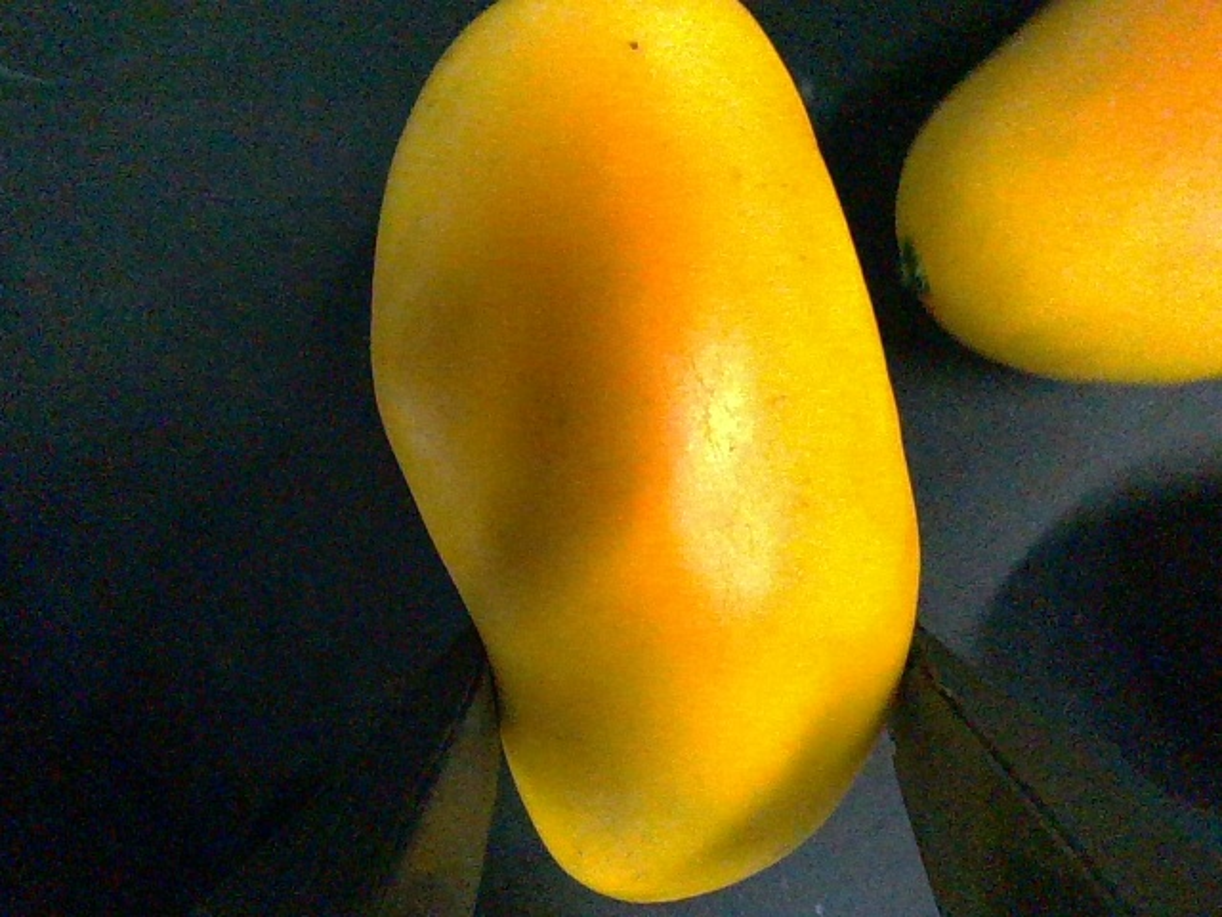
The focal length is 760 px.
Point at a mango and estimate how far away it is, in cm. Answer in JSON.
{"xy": [634, 386], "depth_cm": 6.9}
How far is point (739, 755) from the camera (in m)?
0.078
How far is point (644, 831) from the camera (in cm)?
8.4
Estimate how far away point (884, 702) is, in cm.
8.5
